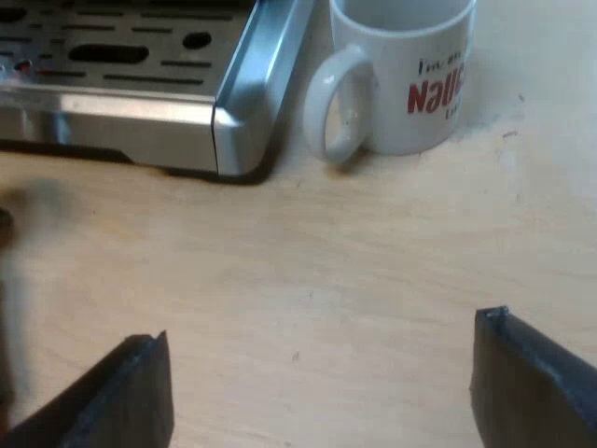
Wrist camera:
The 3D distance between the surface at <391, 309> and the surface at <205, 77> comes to 7.0 inches.
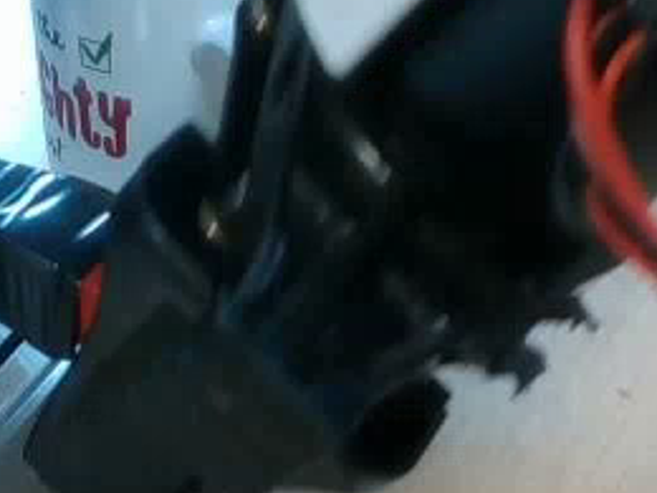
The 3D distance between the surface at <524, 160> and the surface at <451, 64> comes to 0.6 inches.
